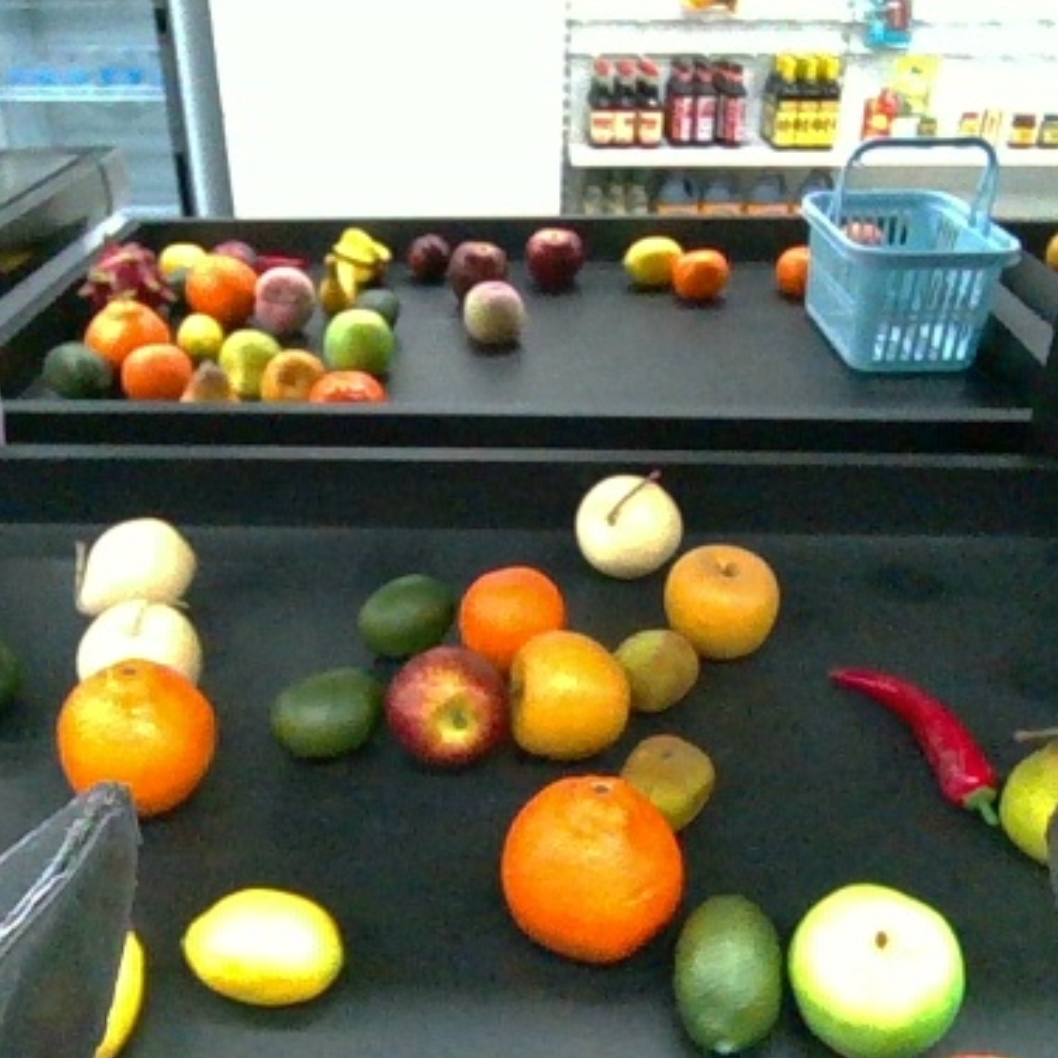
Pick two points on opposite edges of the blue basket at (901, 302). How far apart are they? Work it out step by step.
Real size ≈ 26.1 cm
Edge pixels: (811, 254), (1017, 254)
Apparent size = 1017 - 811 = 206 px
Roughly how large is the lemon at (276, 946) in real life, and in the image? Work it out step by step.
Real size ≈ 8.3 cm
Edge pixels: (184, 946), (341, 946)
Apparent size = 341 - 184 = 157 px
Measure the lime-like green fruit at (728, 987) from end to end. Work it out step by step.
Real size ≈ 7.7 cm
Edge pixels: (728, 896), (728, 1053)
Apparent size = 1053 - 896 = 157 px
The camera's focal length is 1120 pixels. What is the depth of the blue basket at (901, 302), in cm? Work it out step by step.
Distance = focal length × real size / apparent size = 1120 × 26.1 / 206 = 141.9 cm
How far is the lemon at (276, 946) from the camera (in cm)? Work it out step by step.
Distance = focal length × real size / apparent size = 1120 × 8.3 / 157 = 59.2 cm
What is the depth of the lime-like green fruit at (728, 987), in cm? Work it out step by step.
Distance = focal length × real size / apparent size = 1120 × 7.7 / 157 = 54.9 cm
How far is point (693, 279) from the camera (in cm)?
164.9
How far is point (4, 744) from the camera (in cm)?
77.3
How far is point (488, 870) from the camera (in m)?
0.67
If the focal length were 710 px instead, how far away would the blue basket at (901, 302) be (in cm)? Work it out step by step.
Distance = focal length × real size / apparent size = 710 × 26.1 / 206 = 90.0 cm
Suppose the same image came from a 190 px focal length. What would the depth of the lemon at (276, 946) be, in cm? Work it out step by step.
Distance = focal length × real size / apparent size = 190 × 8.3 / 157 = 10.0 cm
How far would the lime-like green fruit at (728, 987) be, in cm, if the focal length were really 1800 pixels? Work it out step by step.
Distance = focal length × real size / apparent size = 1800 × 7.7 / 157 = 88.3 cm
